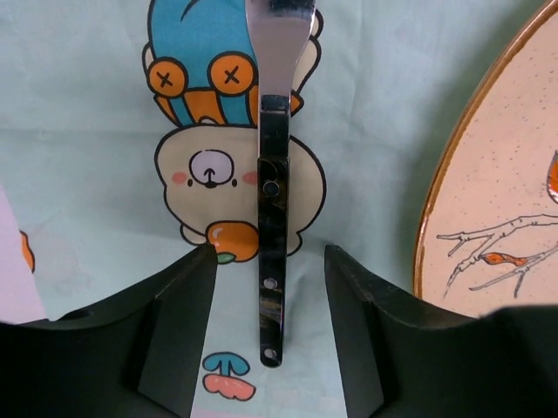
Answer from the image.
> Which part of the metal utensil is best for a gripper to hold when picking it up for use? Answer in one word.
Handle
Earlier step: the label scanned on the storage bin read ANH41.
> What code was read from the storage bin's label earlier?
The storage bin's label read ANH41.
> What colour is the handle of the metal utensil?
Black
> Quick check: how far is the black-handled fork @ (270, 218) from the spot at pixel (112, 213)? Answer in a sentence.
The distance is about 77 millimetres.
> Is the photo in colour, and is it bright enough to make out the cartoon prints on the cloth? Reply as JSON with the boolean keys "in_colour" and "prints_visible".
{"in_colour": true, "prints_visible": true}
